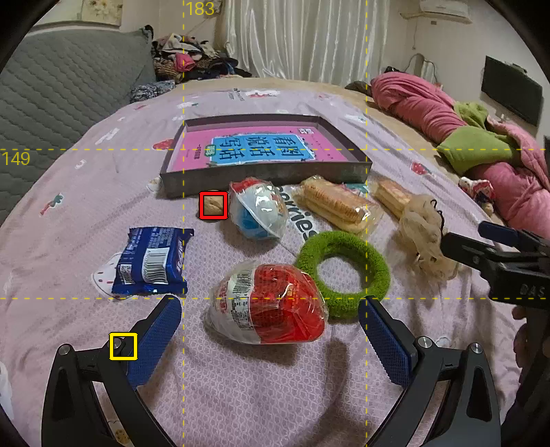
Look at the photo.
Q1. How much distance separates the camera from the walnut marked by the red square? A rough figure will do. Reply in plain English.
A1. The walnut marked by the red square is at a depth of 0.22 metres.

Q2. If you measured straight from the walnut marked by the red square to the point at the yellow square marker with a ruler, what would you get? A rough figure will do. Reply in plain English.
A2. The direct distance between the walnut marked by the red square and the point at the yellow square marker works out to 0.18 metres.

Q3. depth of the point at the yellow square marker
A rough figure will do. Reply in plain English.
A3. The point at the yellow square marker is at a depth of 0.06 metres.

